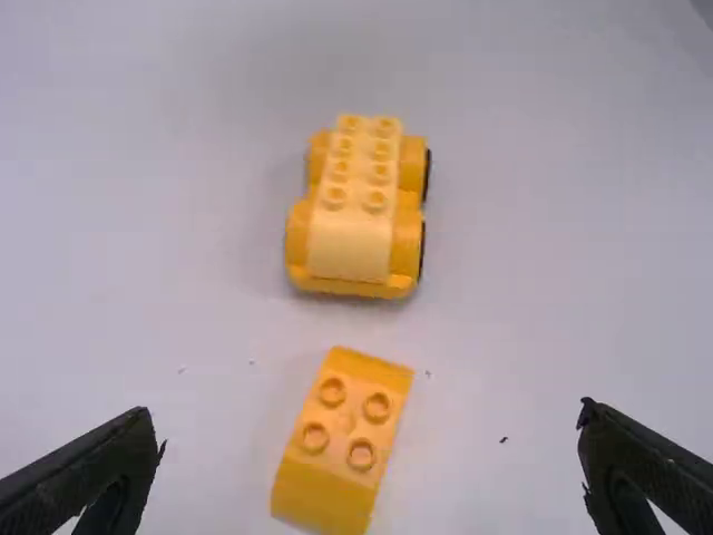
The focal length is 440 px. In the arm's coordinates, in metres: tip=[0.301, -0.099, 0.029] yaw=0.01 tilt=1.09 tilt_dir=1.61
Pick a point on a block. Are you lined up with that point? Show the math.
Block: pixel (342, 439)
Where the gripper would land if lowered vertically: (379, 476)
Gap right in the picture ≈ -0.012 m
Gap up in the picture ≈ 0.011 m
Picture right, in the arm's axes = (cos(yaw), sin(yaw)) = (cos(0.01), sin(0.01)) = (1.000, 0.010)
Picture up, in the arm's axes = (-sin(yaw), cos(yaw)) = (-0.010, 1.000)
Move = gap right * picture right + gap up * picture up = -0.012 * (1.000, 0.010) + 0.011 * (-0.010, 1.000) = (-0.012, 0.011) m
Goal = tip + move = (0.301, -0.099) + (-0.012, 0.011) = (0.289, -0.088) m
Length of the move = sqrt((-0.012)^2 + 0.011^2) = 0.016 m
Lined up (within 0.02 m)? 0.016 < 0.02, so yes
